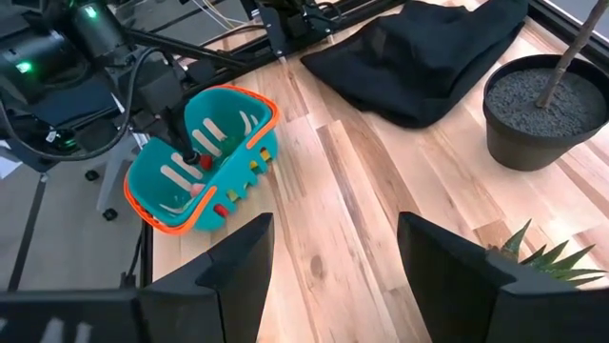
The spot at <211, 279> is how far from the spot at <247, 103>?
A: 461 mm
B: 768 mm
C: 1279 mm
A
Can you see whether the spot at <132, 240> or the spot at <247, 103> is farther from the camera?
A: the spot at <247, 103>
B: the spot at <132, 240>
B
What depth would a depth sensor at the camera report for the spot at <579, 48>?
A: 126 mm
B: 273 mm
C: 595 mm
B
